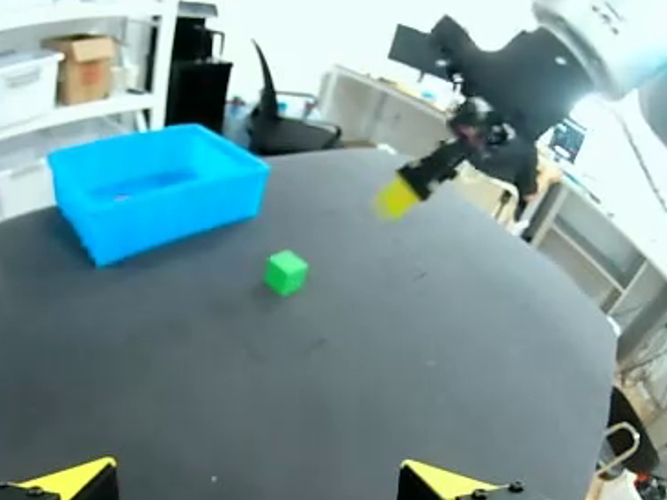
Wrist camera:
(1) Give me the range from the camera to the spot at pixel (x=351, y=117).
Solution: 3.167 m.
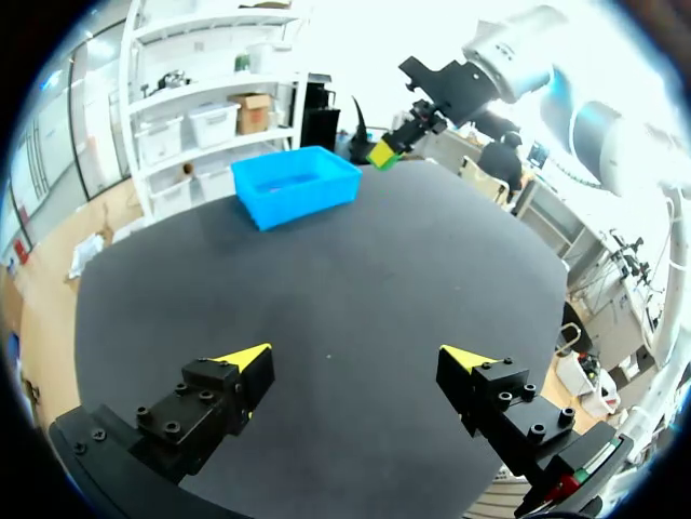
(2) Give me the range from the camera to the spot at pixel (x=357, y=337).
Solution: 0.274 m.
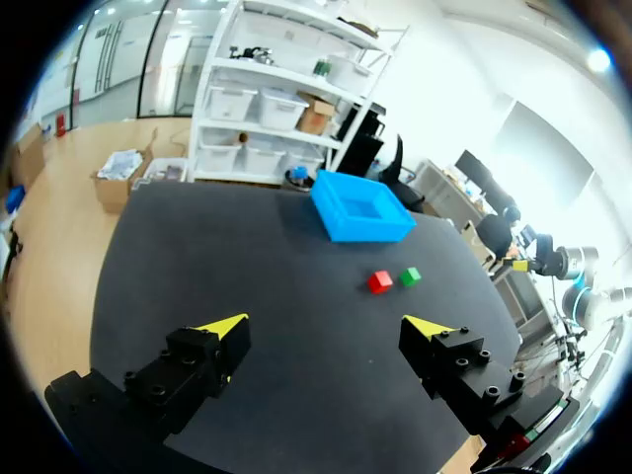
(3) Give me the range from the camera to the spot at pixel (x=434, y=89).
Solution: 1.724 m.
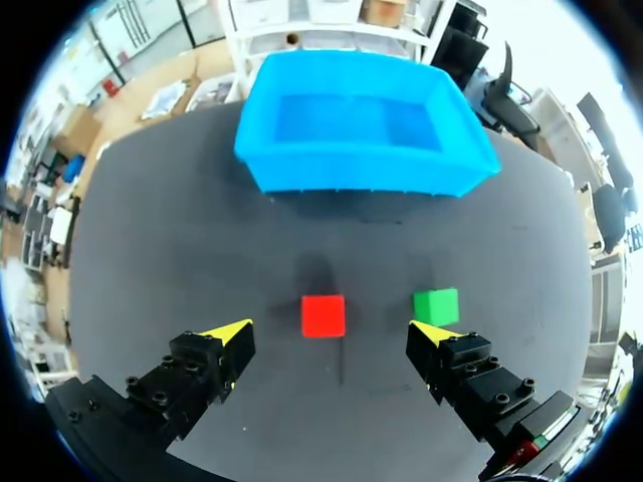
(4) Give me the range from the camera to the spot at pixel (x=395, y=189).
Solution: 0.199 m.
